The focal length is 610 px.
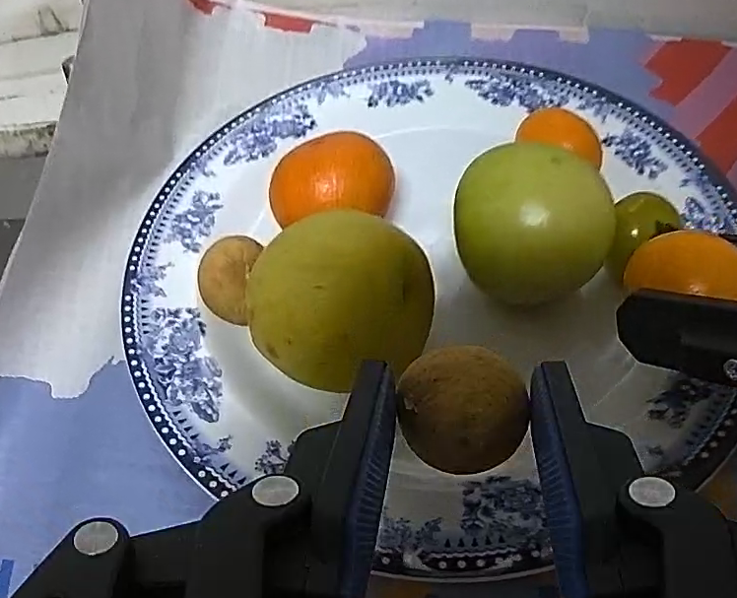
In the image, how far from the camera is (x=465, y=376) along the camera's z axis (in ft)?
0.387

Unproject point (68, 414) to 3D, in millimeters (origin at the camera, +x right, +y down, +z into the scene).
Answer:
(-106, 42, 193)

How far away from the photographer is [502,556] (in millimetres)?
132

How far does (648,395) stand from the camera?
0.158m

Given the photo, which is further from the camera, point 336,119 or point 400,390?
point 336,119

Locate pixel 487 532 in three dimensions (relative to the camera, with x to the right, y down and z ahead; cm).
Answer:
(2.7, 5.7, 13.7)

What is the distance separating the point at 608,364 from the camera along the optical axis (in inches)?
6.69

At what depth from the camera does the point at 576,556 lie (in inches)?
2.79

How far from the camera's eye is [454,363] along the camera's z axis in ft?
0.395

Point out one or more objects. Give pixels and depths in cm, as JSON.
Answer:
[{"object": "blue-and-white plate", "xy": [174, 236], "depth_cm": 20.9}, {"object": "big green tomato", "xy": [534, 222], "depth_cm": 16.0}, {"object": "yellow-green pear", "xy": [339, 300], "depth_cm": 14.5}, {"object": "brown kiwi-like fruit", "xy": [462, 409], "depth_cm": 11.5}, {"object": "small brown fruit", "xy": [229, 278], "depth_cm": 17.8}]

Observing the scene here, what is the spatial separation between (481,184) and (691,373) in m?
0.078

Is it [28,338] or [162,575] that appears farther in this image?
[28,338]

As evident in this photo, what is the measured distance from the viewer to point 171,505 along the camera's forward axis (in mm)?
158

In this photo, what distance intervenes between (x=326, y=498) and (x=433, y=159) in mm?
176

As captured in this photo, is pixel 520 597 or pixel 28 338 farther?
pixel 28 338

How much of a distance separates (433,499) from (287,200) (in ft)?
0.330

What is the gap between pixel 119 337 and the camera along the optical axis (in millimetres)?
196

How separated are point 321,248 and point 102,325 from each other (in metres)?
0.100
